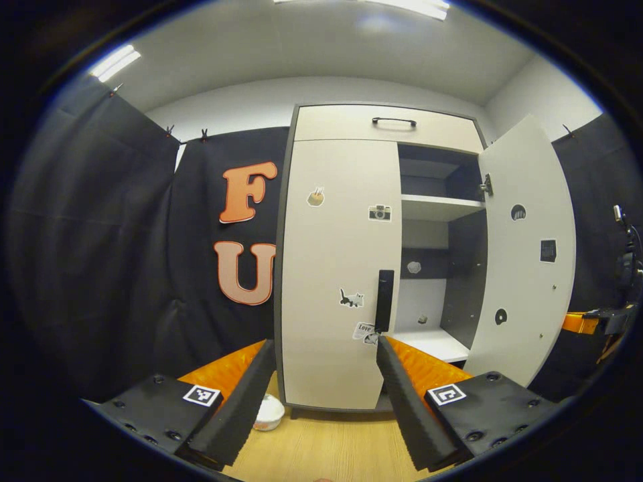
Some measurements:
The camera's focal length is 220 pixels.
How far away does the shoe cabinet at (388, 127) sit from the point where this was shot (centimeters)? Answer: Somewhere near 46.0 centimeters.
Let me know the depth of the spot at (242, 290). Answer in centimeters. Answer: The depth is 92.8 centimeters.
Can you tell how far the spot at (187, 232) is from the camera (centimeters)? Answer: That's 95.3 centimeters.
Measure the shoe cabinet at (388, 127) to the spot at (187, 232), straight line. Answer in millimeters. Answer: 1031 millimeters or so.
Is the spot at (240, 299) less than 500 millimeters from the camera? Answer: no
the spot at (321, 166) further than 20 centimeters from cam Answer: yes
